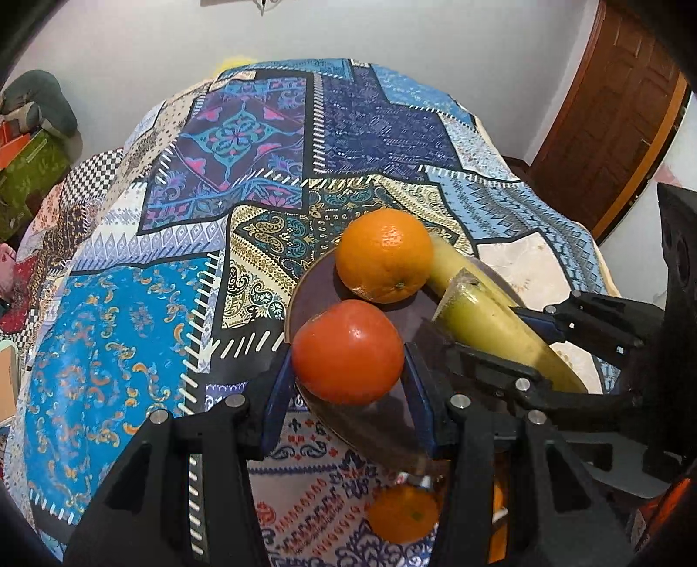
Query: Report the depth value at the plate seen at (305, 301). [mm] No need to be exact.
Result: 175 mm, roughly.
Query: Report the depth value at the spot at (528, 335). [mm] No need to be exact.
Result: 111 mm, roughly.
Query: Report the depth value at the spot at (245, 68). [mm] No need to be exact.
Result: 330 mm, roughly.
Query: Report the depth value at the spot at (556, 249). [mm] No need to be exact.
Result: 226 mm, roughly.
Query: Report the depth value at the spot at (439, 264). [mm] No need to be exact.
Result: 194 mm, roughly.
